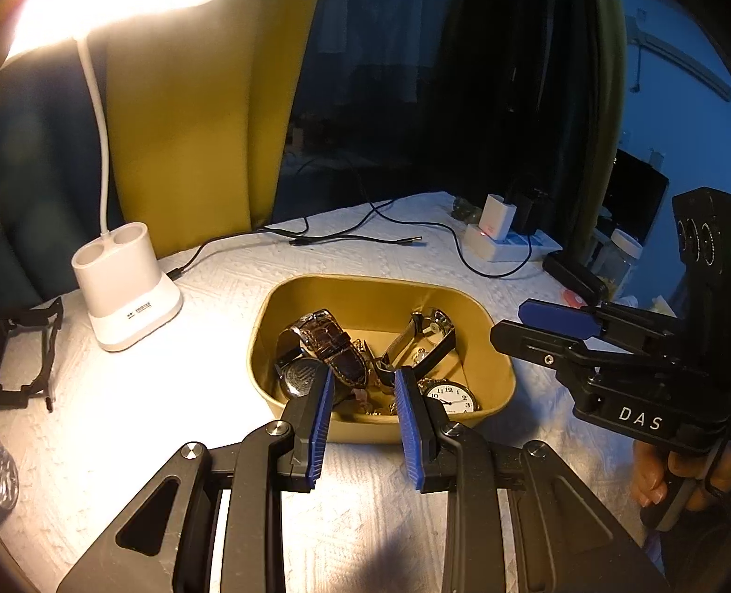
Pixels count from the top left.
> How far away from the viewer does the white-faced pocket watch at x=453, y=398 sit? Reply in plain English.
The camera is 18.2 cm from the white-faced pocket watch at x=453, y=398.
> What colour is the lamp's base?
White
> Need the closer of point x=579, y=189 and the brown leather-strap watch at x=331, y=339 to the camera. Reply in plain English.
The brown leather-strap watch at x=331, y=339 is closer.
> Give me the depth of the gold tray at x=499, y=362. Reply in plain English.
The camera is 18.0 cm from the gold tray at x=499, y=362.
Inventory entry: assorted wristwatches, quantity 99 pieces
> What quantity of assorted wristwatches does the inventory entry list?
The entry lists 99 pieces.
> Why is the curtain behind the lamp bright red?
The curtain behind the lamp isn't red; it is yellow and dark blue.
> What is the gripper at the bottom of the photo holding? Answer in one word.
Nothing
